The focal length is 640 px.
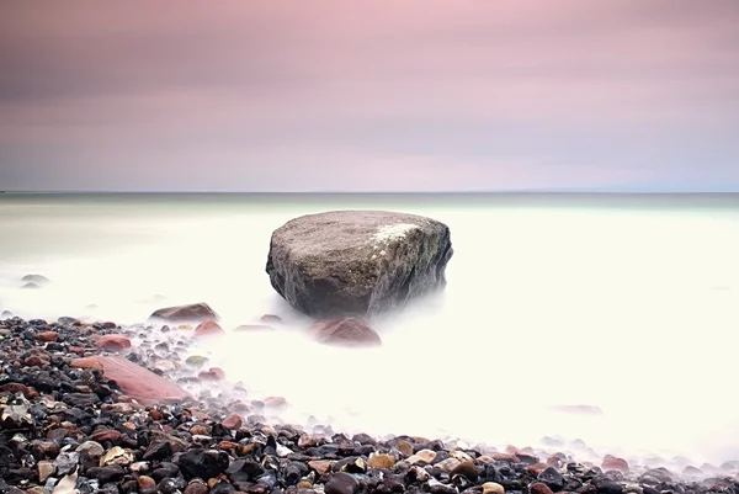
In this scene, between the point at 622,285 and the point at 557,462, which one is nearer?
the point at 557,462

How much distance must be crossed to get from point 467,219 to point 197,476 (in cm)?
2964

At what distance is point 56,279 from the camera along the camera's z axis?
9.95 metres

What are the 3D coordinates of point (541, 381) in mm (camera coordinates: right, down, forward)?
(1370, 1070, 5109)

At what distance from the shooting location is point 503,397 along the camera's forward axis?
4.68 m

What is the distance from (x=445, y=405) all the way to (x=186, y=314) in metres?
3.17

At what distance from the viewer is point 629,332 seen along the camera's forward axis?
6973 millimetres

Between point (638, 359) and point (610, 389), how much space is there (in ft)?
3.71

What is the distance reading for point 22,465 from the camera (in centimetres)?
272

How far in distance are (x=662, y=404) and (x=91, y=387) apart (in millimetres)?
3898

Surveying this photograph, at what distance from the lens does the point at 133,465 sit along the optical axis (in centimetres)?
274

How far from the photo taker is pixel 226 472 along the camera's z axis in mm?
2768

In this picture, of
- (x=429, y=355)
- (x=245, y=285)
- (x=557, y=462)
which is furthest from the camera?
(x=245, y=285)

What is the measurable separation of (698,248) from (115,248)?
15.3m

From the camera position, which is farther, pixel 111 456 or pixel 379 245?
pixel 379 245

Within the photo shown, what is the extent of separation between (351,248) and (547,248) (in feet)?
38.3

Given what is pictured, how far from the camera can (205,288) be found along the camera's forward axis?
907 centimetres

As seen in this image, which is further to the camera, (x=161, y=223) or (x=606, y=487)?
(x=161, y=223)

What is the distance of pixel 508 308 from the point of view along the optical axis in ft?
26.5

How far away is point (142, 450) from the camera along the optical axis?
2895mm

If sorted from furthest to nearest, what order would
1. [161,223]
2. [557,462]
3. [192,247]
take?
[161,223], [192,247], [557,462]

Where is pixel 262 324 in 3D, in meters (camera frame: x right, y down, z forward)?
(-1.09, 0.80, 6.59)

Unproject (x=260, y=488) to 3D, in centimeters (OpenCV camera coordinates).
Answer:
(-45, 100, 266)
